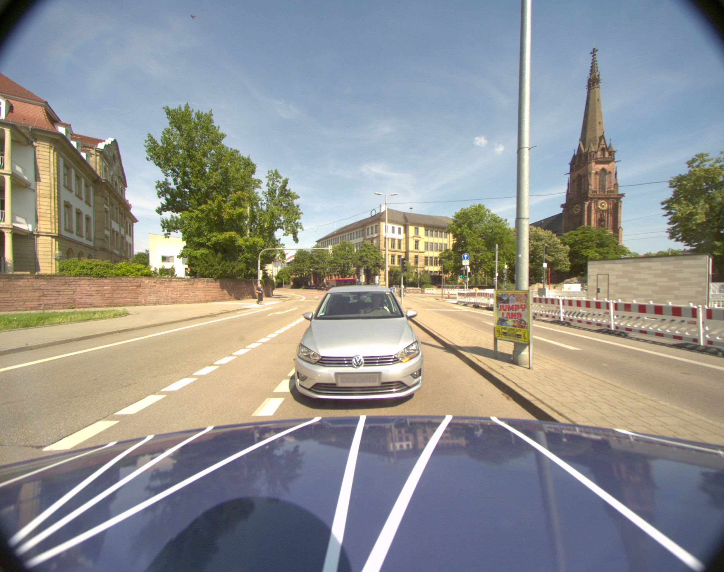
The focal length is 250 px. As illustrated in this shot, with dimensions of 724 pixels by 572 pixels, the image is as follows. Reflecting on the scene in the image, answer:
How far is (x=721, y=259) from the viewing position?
33.5m

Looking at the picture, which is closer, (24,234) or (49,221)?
(24,234)

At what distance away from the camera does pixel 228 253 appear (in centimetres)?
2661

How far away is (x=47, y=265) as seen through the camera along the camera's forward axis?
2330 centimetres

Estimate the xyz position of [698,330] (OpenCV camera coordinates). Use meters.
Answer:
(13.69, 1.69, 10.38)

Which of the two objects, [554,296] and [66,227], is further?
[66,227]

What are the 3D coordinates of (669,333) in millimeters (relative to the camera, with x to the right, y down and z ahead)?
(10661, 1544, 8852)

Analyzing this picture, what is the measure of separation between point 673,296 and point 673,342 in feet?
22.5

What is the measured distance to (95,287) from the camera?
17212 millimetres

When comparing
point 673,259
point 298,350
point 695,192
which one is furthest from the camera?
point 695,192

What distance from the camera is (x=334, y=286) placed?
5485 centimetres

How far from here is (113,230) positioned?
125 feet

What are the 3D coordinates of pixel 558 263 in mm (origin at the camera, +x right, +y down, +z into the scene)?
(45640, -5895, 59584)

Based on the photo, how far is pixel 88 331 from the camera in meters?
9.55

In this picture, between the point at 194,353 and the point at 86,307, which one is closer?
the point at 194,353

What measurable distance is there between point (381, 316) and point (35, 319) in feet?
52.0

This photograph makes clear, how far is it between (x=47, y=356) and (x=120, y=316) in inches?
287

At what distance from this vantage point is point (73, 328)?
1010 cm

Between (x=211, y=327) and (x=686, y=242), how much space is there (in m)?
59.4

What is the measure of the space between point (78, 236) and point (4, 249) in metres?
6.40

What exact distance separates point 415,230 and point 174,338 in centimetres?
7478

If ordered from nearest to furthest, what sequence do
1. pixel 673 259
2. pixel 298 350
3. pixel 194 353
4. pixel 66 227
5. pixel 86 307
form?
pixel 298 350 < pixel 194 353 < pixel 673 259 < pixel 86 307 < pixel 66 227

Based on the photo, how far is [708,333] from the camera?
31.7 feet
